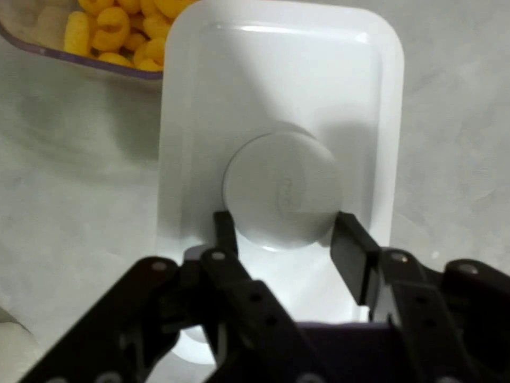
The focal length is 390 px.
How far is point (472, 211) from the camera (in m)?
0.400
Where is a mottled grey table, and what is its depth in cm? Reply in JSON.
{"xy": [476, 138], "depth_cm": 38.5}
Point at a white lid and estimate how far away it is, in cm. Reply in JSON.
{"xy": [296, 74], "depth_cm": 17.8}
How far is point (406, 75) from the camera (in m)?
0.366
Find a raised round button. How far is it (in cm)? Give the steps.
Pixel: (282, 181)
Endpoints: (222, 192), (340, 188)
Size in pixels = √((340 - 222)² + (192 - 188)²) = 118 px
Real size ≈ 5.3 cm
Depth = focal length × real size / size in pixels = 390 × 5.3 / 118 = 17.5 cm
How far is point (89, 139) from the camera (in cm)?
34.7
